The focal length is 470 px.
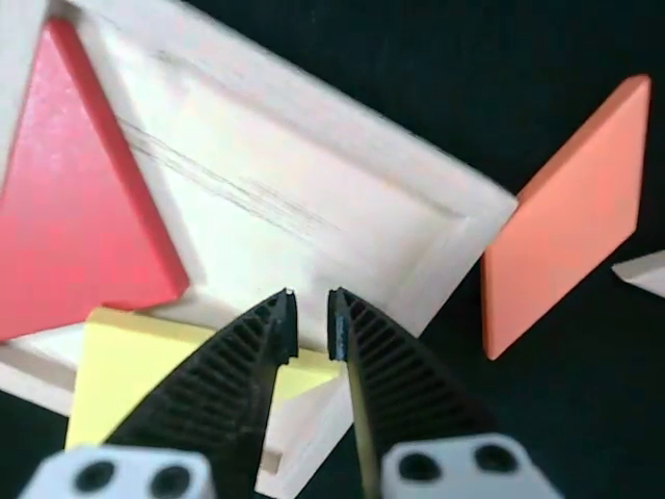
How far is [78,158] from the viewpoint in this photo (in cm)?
11.5

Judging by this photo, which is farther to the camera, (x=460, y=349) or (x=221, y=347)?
(x=460, y=349)

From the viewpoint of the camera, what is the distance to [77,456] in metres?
0.074

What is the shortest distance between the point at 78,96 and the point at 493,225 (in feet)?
0.335

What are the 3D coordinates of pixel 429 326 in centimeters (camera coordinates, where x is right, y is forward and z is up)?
(2.5, 13.6, -2.2)

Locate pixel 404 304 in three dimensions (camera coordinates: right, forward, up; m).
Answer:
(0.017, 0.130, -0.015)

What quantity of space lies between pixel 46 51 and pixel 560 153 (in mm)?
120

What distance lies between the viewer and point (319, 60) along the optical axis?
10.7 cm

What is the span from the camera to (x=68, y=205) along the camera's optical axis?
0.120 metres

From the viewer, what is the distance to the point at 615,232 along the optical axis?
11.6cm

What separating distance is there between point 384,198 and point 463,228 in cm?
2.1

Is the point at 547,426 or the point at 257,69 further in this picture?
the point at 547,426

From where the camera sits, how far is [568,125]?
0.112m

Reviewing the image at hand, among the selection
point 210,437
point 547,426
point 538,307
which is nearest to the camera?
point 210,437

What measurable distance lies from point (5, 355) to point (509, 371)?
15.1 cm

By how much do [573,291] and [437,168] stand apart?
0.055m

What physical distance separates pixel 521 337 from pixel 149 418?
10.1 cm

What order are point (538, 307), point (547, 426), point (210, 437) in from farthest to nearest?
point (547, 426) > point (538, 307) > point (210, 437)

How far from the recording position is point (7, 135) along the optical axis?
0.369ft

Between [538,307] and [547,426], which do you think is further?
[547,426]

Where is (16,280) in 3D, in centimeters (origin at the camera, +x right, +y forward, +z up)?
(-9.0, 12.9, -0.8)

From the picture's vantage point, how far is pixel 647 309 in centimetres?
13.2

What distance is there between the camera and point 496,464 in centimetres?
7.7
